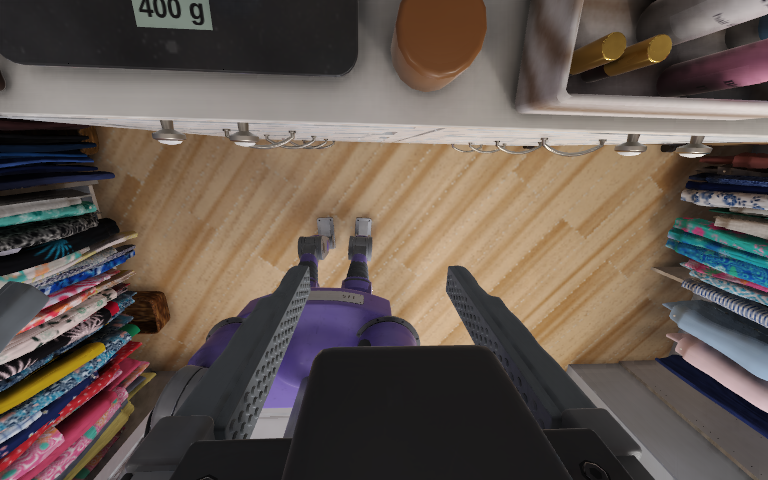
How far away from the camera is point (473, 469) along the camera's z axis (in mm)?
30

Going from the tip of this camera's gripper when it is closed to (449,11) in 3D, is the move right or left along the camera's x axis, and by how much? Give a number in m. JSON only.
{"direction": "right", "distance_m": 0.052}

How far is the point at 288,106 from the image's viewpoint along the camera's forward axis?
0.900 ft

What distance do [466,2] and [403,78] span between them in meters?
0.074

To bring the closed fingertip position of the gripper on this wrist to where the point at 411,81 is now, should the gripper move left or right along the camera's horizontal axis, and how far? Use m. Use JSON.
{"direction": "right", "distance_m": 0.028}

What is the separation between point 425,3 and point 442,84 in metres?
0.061

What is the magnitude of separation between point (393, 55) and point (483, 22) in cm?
7.8

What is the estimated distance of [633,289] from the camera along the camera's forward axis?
67.81 inches

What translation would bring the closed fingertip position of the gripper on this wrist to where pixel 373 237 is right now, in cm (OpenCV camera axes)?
(-5.5, -3.7, 137.1)

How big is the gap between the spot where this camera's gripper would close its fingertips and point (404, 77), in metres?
0.196

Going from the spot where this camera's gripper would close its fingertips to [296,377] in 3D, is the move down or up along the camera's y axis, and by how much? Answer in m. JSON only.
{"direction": "down", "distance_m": 0.295}

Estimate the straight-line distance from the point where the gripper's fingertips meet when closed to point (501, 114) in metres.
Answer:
0.228

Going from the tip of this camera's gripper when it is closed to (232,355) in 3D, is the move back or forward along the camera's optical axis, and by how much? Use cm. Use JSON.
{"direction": "back", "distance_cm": 7.7}

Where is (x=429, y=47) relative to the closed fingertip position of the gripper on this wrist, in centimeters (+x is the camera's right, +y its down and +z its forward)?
(3.8, -17.1, 4.8)

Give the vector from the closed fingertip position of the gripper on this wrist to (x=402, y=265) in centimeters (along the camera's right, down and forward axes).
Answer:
(10.8, 12.2, 143.1)

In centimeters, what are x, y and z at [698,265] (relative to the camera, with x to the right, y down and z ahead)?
(147.0, 11.9, 131.0)

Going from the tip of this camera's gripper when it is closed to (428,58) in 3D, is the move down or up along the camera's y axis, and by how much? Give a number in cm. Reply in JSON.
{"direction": "up", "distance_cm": 16.4}

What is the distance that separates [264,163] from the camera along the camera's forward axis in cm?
139.2

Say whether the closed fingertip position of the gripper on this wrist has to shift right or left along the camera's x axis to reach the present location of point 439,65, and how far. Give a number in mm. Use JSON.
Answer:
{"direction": "right", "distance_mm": 46}

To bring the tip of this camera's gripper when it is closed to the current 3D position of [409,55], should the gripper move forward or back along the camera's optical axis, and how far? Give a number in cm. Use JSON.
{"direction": "forward", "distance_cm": 5.0}
